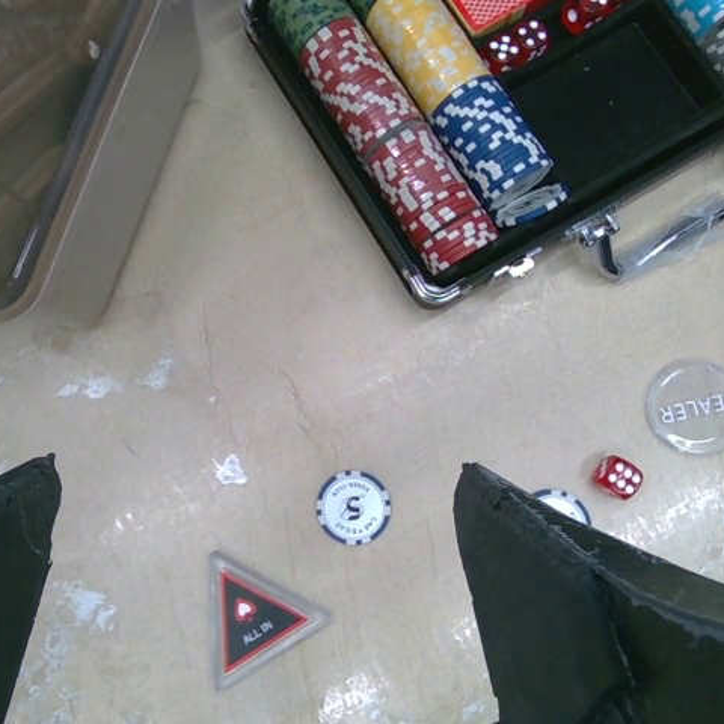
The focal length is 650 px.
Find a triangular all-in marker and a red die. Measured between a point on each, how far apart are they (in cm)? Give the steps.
Triangular all-in marker: pixel (266, 619), depth ≈ 34.3 cm
Red die: pixel (617, 474), depth ≈ 33.2 cm
Difference in the image plane ≈ 19.8 cm
Depth difference = 34.3 - 33.2 = 1.1 cm
Straight-line distance = √(difference in the image plane² + depth difference²) = √(19.8² + 1.1²) = 19.8 cm
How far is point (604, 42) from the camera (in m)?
0.36
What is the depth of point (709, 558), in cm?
33.8
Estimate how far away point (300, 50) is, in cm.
34.8
